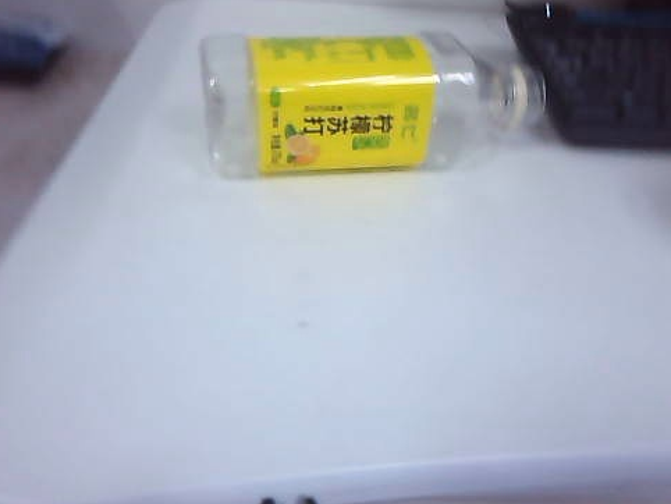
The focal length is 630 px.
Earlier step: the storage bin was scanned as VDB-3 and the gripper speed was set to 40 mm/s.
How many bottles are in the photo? One
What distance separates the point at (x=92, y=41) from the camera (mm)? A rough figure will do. 579 mm
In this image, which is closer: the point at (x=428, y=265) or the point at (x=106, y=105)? The point at (x=428, y=265)
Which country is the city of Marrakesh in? Morocco
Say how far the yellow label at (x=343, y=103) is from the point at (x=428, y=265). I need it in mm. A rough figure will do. 86 mm
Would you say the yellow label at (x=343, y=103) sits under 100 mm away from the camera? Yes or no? No
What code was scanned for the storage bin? The storage bin was scanned as VDB-3.
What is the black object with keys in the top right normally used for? It is used for typing on a computer.
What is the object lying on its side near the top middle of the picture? A clear plastic bottle
